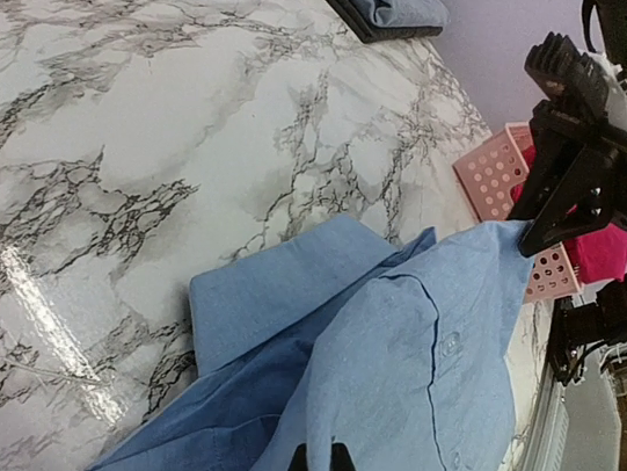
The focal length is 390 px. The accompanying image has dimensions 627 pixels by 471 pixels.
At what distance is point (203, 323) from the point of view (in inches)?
6.94

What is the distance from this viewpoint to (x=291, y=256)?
22.4 centimetres

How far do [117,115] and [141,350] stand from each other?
130mm

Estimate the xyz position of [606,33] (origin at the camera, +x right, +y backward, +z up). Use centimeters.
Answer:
(19.6, -18.8, 14.0)

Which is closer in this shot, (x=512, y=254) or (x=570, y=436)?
(x=512, y=254)

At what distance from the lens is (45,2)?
0.185 meters

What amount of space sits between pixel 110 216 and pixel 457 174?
38.2cm

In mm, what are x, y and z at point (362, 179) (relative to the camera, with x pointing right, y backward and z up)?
(39, -313, 46)

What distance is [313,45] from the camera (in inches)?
13.79

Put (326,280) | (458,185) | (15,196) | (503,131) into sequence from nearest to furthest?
(15,196) < (326,280) < (503,131) < (458,185)

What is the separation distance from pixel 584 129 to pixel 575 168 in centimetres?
3.1

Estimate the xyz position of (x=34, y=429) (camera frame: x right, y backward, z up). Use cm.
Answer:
(-11.5, -11.7, -7.7)

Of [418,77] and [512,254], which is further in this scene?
[418,77]

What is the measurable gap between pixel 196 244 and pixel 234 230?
2.6cm

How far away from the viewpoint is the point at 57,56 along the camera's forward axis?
0.594 feet

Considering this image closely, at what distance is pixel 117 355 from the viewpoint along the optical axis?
15.3 cm

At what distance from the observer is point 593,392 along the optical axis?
1.868 feet

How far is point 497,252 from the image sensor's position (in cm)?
22.3

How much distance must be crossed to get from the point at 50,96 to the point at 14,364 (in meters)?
0.139

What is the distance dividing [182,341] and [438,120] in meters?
0.418

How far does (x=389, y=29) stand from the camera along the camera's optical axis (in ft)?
1.428

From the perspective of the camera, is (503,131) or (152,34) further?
(503,131)

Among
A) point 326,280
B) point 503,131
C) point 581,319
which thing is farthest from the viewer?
point 581,319
